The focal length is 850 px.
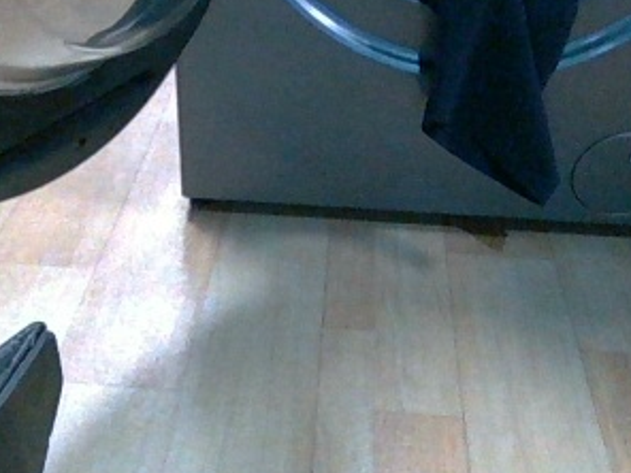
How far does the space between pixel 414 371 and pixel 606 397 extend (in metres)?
0.190

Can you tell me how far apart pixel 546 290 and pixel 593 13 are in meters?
0.309

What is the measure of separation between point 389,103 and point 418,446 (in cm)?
38.1

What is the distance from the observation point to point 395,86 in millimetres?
940

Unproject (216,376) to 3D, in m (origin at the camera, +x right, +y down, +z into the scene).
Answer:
(-0.097, 0.136, 0.839)

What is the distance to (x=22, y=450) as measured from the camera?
0.298 ft

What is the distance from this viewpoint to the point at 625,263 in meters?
1.022

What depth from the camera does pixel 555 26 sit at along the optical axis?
2.813 ft

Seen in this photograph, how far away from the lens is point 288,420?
80.0 cm

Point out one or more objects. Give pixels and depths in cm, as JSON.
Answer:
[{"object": "clothes", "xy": [493, 41], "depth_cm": 84.9}]

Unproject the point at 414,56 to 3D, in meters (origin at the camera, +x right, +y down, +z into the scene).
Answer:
(0.108, -0.197, 0.921)

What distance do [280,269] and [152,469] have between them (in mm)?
298

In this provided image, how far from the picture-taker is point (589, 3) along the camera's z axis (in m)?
0.867

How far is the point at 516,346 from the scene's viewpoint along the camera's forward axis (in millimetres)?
896

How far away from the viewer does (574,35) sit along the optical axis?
886 mm
